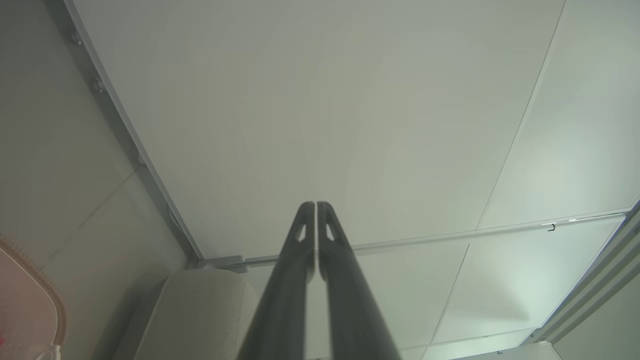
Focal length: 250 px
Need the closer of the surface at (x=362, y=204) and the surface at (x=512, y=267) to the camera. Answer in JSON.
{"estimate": "surface at (x=362, y=204)"}
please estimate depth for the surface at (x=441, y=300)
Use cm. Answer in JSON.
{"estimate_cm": 126.9}
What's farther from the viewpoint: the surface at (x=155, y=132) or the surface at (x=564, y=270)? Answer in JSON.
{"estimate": "surface at (x=564, y=270)"}
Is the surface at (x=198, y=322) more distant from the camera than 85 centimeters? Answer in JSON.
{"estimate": false}
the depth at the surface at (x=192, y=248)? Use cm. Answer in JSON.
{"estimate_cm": 105.0}
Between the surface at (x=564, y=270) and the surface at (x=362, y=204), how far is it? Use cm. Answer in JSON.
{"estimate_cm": 116.7}
